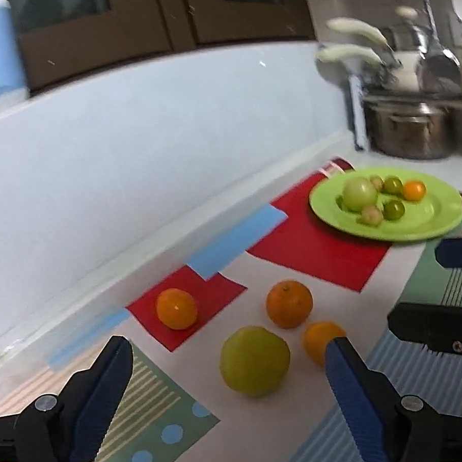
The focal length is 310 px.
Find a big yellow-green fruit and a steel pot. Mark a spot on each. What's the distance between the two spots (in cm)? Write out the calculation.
Big yellow-green fruit: pixel (255, 357), depth ~ 20.1 cm
Steel pot: pixel (416, 132), depth ~ 48.0 cm
Gap in the image plane ~ 45.4 cm
Depth gap = 48.0 - 20.1 = 27.9 cm
Distance = sqrt(gap in the image plane**2 + depth gap**2) = sqrt(45.4**2 + 27.9**2) = 53.3 cm
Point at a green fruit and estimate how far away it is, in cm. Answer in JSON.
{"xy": [360, 193], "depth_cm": 37.3}
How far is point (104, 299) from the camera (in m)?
0.311
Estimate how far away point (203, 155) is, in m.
0.372
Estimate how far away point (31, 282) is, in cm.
26.4
